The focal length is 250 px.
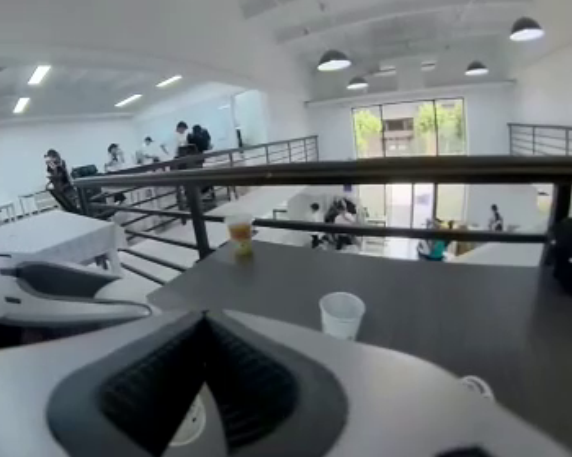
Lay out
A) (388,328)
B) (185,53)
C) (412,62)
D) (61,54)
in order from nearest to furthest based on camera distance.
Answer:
1. (388,328)
2. (61,54)
3. (185,53)
4. (412,62)

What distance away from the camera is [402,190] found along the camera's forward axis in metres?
7.650

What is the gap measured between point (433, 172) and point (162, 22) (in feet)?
11.532

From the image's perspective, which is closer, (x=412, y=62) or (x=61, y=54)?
(x=61, y=54)

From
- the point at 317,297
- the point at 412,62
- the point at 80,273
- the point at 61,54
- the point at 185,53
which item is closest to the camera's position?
the point at 80,273

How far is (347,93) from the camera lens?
6.608m

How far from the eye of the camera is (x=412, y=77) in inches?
230.85

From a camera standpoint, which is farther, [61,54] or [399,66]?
[399,66]

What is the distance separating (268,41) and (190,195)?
556.2cm

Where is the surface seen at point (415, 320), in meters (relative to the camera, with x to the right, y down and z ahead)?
(0.273, 0.191, 0.516)

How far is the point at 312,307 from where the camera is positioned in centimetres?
58.0

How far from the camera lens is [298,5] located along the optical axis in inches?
150.45

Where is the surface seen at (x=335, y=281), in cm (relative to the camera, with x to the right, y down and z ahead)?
(13.2, 13.9, 68.0)

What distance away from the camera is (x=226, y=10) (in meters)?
3.414

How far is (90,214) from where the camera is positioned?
5.782 feet

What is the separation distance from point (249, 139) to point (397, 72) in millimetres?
4413

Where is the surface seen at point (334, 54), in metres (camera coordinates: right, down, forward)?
(0.946, -2.751, 3.579)

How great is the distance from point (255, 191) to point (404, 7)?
5.000m

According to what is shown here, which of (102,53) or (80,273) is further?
(102,53)

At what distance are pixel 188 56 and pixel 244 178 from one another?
3053mm

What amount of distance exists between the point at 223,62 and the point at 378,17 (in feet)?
11.738

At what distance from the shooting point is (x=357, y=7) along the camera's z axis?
413.8cm

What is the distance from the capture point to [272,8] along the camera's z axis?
3626 mm
